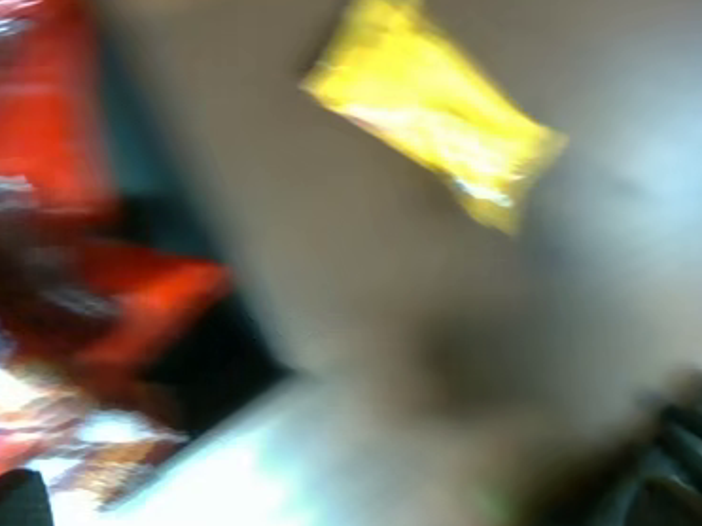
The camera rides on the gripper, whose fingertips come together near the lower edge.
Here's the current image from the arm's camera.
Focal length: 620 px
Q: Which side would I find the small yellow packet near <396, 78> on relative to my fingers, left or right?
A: Right
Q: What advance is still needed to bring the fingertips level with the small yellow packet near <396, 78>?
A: 23.0 centimeters
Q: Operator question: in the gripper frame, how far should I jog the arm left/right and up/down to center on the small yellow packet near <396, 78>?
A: 3.1 centimeters right / 3.3 centimeters up
